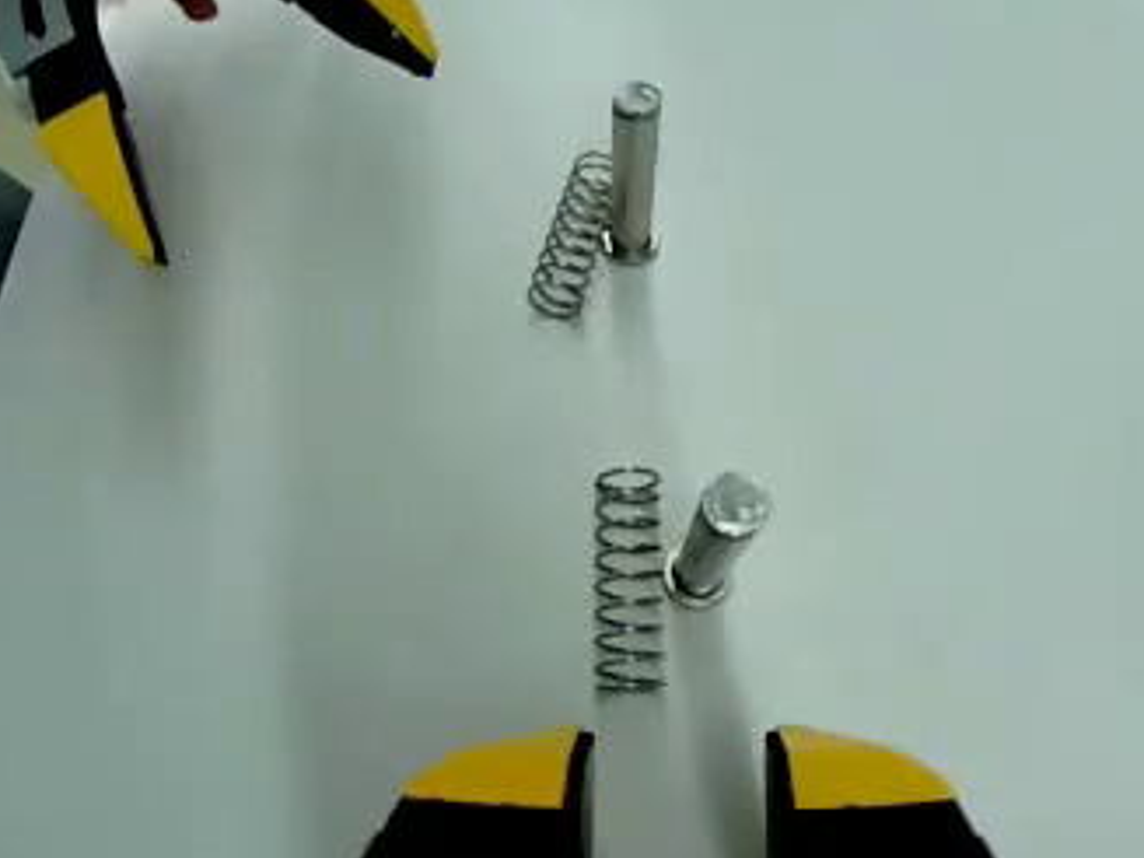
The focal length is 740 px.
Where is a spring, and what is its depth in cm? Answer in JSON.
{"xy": [624, 499], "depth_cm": 17.7}
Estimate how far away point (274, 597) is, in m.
0.156
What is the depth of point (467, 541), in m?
0.169
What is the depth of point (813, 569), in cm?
17.4
